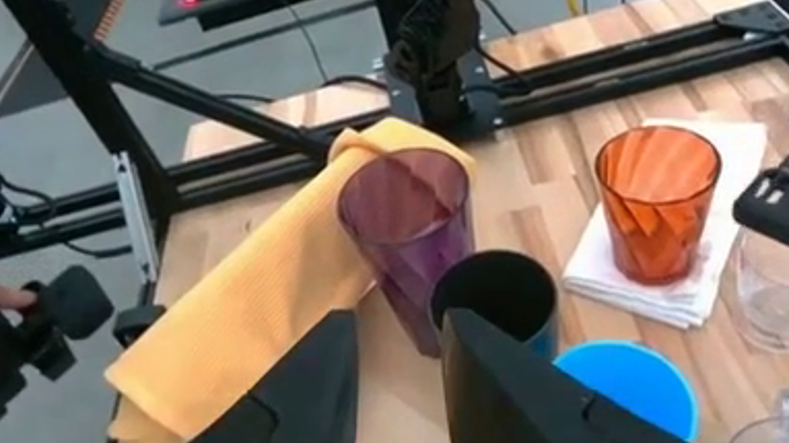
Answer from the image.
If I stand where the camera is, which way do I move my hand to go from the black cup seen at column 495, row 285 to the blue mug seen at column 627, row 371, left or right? right
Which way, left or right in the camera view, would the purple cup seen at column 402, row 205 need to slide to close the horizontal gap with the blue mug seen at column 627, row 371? right
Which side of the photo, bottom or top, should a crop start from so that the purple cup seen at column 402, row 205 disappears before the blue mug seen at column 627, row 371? top
